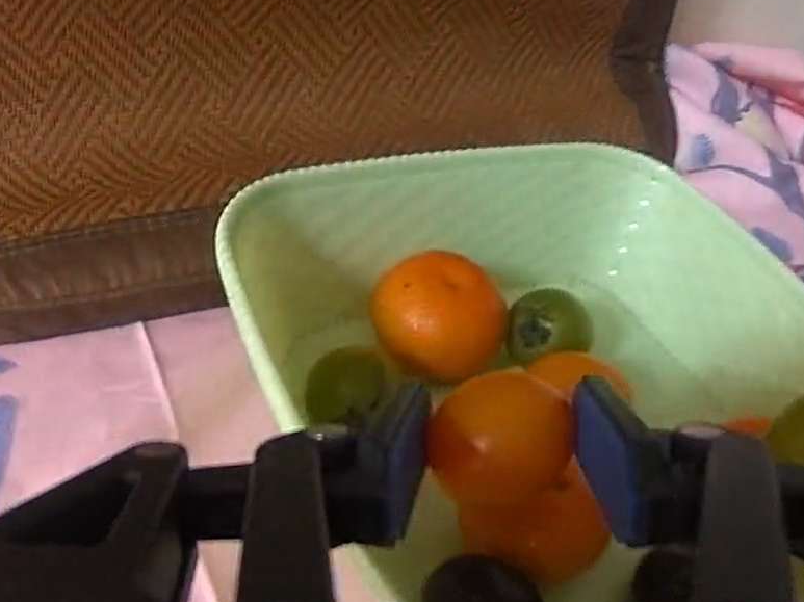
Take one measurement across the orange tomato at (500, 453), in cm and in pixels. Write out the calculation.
Real size ≈ 2.5 cm
Endpoints: (500, 371), (500, 503)
Size in pixels = 503 - 371 = 132 px
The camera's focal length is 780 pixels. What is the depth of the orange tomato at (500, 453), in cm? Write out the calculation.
Depth = focal length × real size / size in pixels = 780 × 2.5 / 132 = 14.8 cm
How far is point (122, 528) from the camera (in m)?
0.072
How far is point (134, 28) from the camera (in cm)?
24.5
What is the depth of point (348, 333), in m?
0.235
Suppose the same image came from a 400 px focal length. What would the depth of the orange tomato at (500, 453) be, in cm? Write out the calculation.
Depth = focal length × real size / size in pixels = 400 × 2.5 / 132 = 7.6 cm
